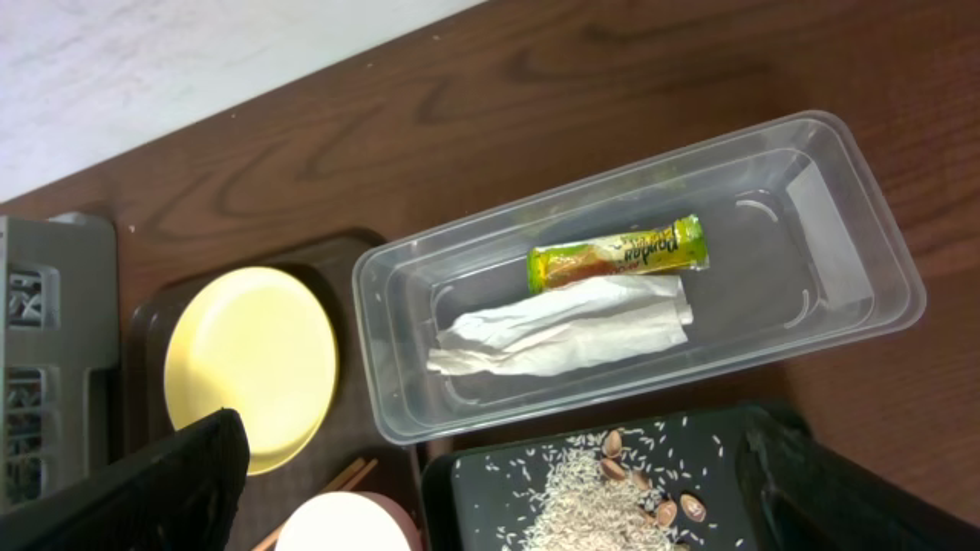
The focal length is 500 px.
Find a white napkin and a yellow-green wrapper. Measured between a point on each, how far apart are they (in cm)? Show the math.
White napkin: at (610, 319), depth ≈ 35.8 cm
Yellow-green wrapper: at (668, 247), depth ≈ 36.4 cm
Gap across the image ≈ 6.8 cm
Depth gap = 36.4 - 35.8 = 0.6 cm
Total distance = sqrt(gap across the image^2 + depth gap^2) = sqrt(6.8^2 + 0.6^2) = 6.8 cm
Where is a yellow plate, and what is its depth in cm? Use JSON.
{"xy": [253, 349], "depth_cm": 47.2}
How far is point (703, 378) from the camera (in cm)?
36.5
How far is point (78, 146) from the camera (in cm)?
54.2
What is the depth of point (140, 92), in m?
0.486
